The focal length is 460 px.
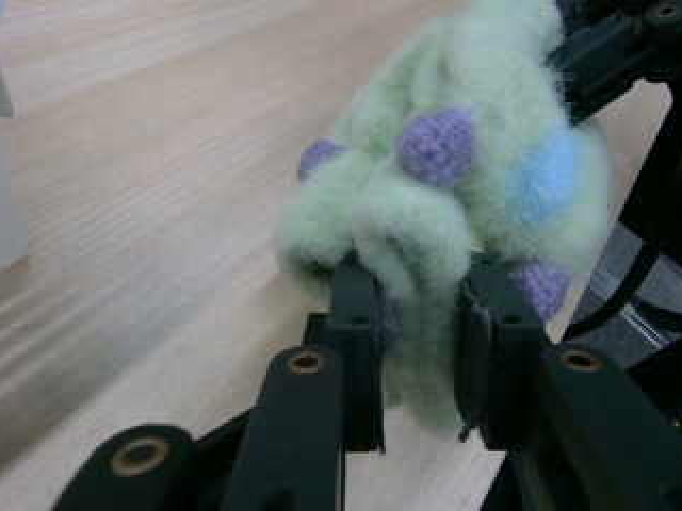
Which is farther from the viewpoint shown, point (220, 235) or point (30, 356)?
point (220, 235)

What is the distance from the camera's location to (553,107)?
0.298 feet

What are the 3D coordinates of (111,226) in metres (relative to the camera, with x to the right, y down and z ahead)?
(-0.069, -0.009, 0.145)

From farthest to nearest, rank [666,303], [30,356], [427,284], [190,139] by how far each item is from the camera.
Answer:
[666,303]
[190,139]
[30,356]
[427,284]

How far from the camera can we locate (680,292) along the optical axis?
3.916ft

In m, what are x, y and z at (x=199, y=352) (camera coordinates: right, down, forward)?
(-0.040, 0.028, 0.136)

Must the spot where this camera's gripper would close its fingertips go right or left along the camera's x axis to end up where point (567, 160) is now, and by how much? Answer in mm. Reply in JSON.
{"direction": "right", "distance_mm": 27}

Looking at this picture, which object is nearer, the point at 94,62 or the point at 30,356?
the point at 30,356

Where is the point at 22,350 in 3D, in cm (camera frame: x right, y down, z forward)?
(-8.0, 2.4, 12.2)

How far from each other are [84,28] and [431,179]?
15.9 centimetres

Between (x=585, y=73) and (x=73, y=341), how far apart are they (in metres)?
0.153

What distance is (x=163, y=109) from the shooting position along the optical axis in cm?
17.1

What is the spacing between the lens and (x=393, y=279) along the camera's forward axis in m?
0.085

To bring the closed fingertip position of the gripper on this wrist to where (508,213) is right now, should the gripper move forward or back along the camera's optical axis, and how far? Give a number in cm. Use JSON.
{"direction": "back", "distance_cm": 2.3}

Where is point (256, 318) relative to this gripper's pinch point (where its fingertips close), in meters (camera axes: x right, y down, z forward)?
(-0.044, 0.012, 0.034)

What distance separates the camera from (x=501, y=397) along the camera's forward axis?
0.224ft

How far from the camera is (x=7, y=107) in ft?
0.281

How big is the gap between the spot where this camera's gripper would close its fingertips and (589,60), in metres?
0.076

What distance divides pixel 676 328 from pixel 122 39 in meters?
1.267

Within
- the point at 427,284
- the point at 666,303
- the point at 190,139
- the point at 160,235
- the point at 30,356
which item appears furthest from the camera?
the point at 666,303

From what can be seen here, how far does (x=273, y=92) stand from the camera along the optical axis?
19.4 cm

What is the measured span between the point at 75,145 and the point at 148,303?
5.8cm

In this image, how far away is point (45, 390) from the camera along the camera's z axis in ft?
0.391

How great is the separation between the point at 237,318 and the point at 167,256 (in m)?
0.029

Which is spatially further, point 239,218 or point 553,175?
point 239,218

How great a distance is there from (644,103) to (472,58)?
0.295 m

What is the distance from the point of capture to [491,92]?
8.9cm
